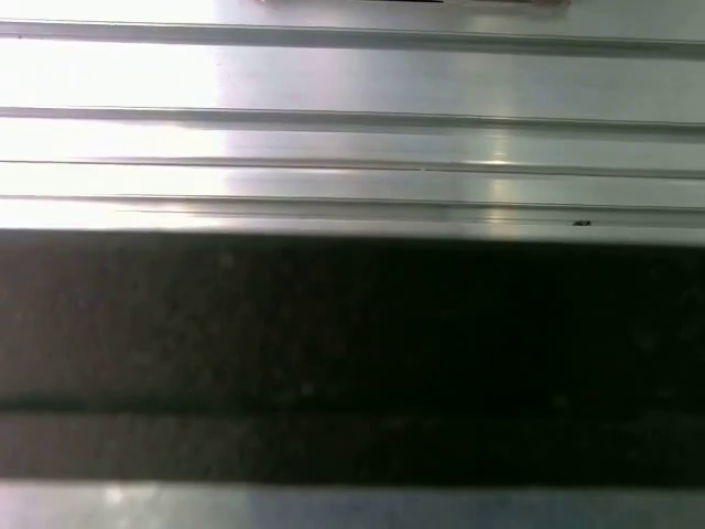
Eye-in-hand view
(1) Report the depth value at pixel [216, 144]. I need it in millimetres.
Solution: The distance between the lens and pixel [216, 144] is 199 mm.
(2) Report the depth value at pixel [172, 218]. I need it in millimetres.
Solution: The distance between the lens and pixel [172, 218] is 198 mm.
(3) Report the depth value at pixel [627, 466]. I need it in millimetres.
Solution: The distance between the lens and pixel [627, 466] is 137 mm.
(4) Report the depth value at pixel [438, 432]. I need it in millimetres.
Solution: The distance between the lens and pixel [438, 432] is 134 mm.
(5) Report the depth value at pixel [502, 112]. I need it in millimetres.
Solution: The distance between the lens and pixel [502, 112] is 201 mm.
(6) Report the depth value at pixel [662, 483]. I need it in millimetres.
Solution: The distance between the lens and pixel [662, 483] is 137 mm.
(7) I want to know how far pixel [205, 345] is from the camera. I need it in millimetres.
Solution: In camera coordinates, pixel [205, 345] has a depth of 134 mm.
